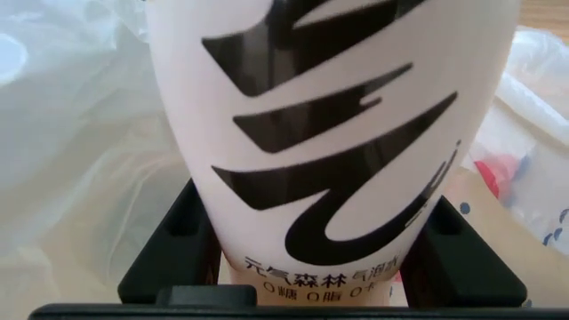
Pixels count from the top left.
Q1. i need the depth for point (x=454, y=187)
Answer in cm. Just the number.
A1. 18.0

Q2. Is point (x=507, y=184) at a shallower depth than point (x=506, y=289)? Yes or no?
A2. No.

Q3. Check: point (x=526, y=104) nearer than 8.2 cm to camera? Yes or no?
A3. No.

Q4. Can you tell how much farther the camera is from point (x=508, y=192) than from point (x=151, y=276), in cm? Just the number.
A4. 8.8

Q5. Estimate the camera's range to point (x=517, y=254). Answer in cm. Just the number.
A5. 15.7

